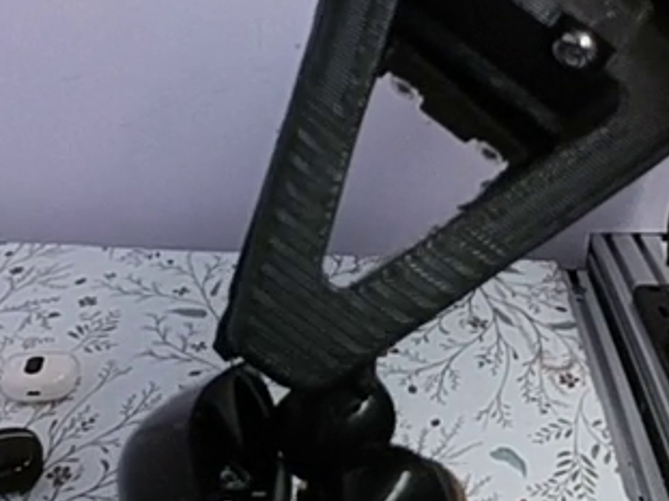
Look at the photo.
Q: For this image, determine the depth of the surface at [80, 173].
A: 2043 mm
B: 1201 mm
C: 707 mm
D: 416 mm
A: C: 707 mm
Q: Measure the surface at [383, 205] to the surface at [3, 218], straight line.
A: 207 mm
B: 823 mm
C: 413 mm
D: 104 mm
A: C: 413 mm
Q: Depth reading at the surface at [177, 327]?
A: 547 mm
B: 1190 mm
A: A: 547 mm
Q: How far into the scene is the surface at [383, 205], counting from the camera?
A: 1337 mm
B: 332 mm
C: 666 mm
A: C: 666 mm
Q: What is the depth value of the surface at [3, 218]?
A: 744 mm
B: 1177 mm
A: A: 744 mm
